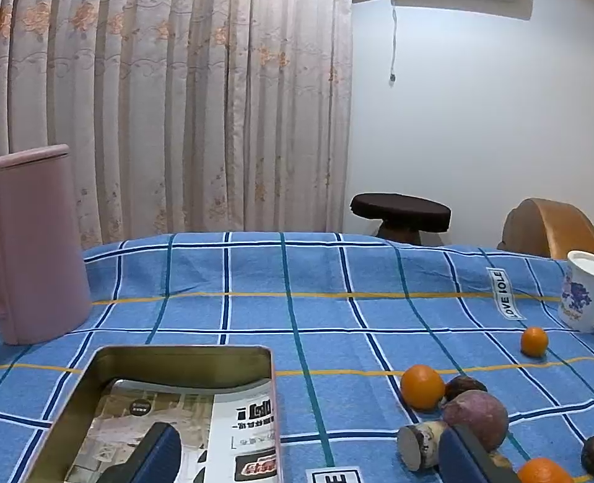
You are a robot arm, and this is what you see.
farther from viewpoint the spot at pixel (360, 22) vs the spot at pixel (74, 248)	the spot at pixel (360, 22)
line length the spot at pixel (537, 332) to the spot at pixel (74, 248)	55.1 cm
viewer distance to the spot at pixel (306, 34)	202.1 cm
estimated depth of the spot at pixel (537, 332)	36.7 cm
